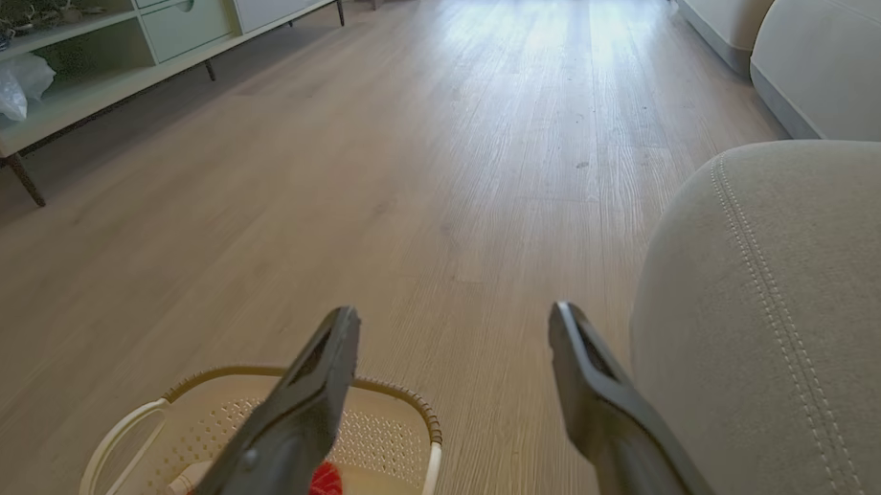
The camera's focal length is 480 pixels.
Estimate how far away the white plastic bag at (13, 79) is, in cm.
107.3
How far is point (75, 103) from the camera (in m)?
1.163
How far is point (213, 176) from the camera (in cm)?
120.1
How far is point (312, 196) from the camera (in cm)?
109.1
